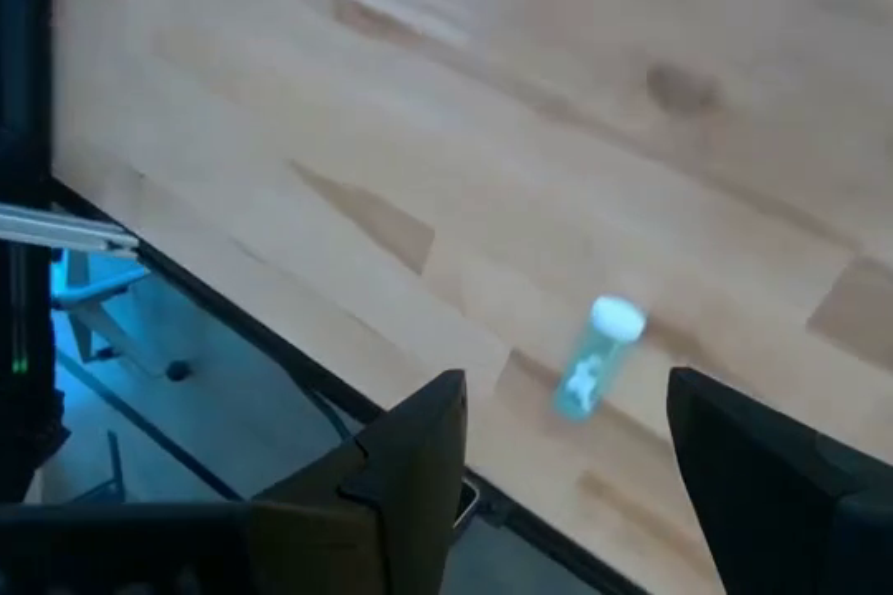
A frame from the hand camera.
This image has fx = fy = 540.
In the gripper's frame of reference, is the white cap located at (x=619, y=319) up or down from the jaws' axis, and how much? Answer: down 4.8 cm
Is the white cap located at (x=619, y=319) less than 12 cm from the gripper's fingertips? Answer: no
